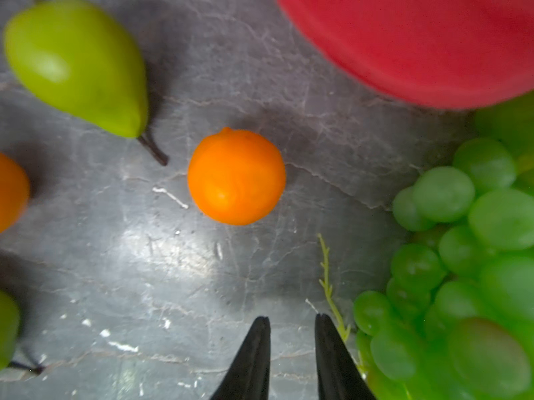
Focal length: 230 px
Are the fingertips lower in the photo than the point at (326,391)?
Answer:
No.
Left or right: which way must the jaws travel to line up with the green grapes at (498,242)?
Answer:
From what I can see, right.
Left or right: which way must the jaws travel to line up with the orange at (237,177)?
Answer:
From what I can see, left.
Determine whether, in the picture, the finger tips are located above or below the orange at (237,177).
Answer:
In the picture, the finger tips are below the orange at (237,177).
